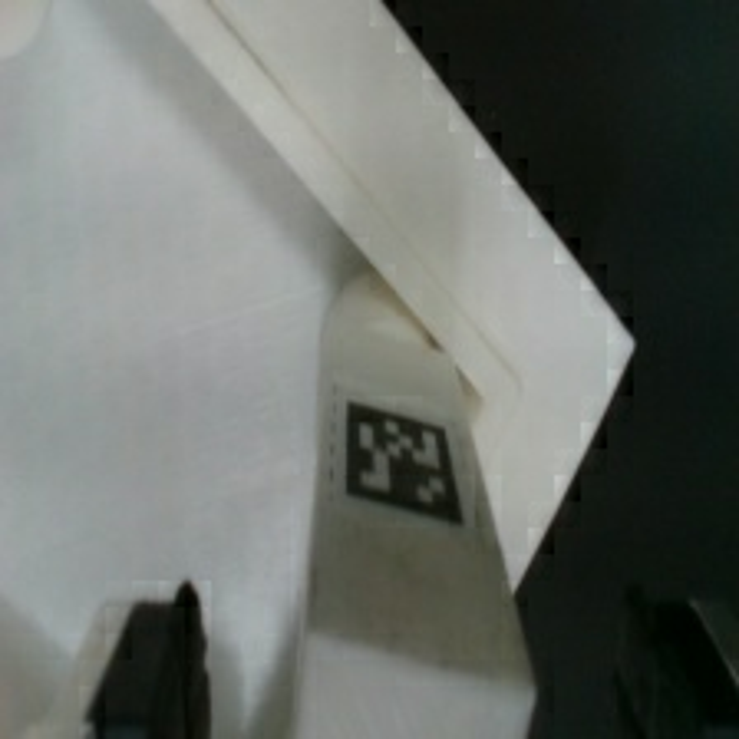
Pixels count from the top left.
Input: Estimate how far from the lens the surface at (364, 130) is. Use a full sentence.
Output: From the lens, the surface at (364, 130) is about 0.117 m away.
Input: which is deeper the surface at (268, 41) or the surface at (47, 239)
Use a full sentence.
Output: Comparing the surface at (47, 239) and the surface at (268, 41), the more distant object is the surface at (47, 239).
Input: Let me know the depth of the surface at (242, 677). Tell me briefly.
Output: The surface at (242, 677) is at a depth of 0.181 m.
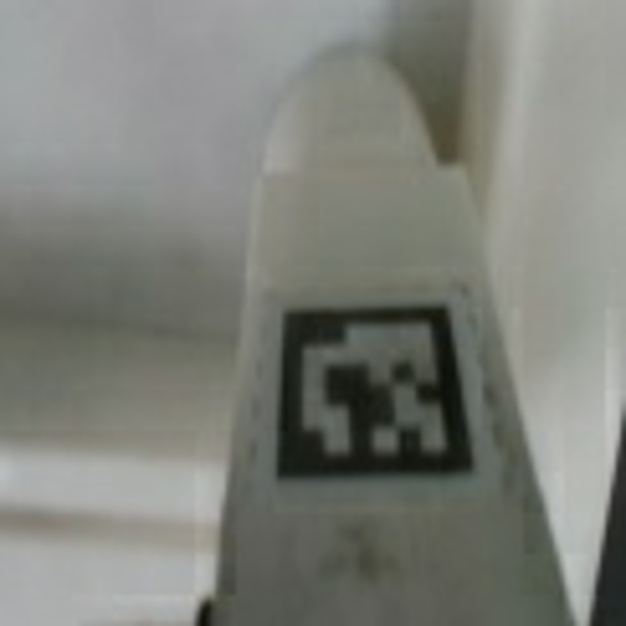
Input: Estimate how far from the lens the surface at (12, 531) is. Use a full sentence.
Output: From the lens, the surface at (12, 531) is about 0.142 m away.
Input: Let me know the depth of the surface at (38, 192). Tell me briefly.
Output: The surface at (38, 192) is at a depth of 0.154 m.
